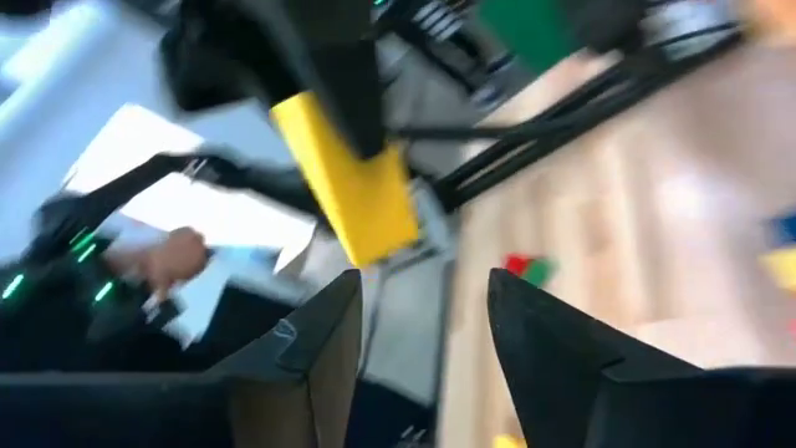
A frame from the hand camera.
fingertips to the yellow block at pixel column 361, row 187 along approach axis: 4 cm
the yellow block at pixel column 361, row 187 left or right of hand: Left
